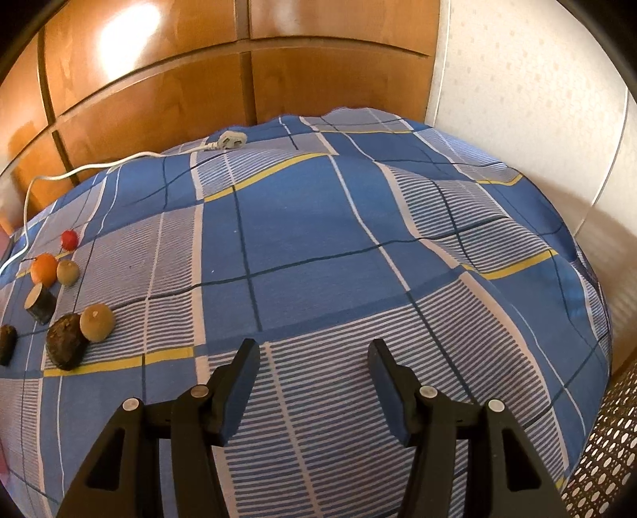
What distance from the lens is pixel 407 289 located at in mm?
148

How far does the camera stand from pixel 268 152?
21.0 cm

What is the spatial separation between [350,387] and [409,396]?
4.6 centimetres

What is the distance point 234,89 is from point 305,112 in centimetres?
13.7

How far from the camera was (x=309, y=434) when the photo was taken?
9.7cm

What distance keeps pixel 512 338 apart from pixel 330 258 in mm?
127

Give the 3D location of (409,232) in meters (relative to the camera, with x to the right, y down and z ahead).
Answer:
(0.077, -0.036, 0.183)

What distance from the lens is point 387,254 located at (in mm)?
168

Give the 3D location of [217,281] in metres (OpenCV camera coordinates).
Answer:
(-0.063, 0.002, 0.153)

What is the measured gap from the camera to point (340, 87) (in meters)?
0.345

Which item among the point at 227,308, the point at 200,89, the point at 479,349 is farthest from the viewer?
the point at 200,89

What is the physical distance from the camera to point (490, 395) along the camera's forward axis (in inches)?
3.63

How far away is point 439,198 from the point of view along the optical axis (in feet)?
0.577

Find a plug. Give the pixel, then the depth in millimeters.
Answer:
[231, 140], 263 millimeters

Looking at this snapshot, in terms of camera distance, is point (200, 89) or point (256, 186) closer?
point (256, 186)

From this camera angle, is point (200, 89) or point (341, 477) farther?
point (200, 89)

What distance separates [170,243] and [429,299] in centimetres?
19.9

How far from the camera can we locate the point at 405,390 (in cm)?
7.3
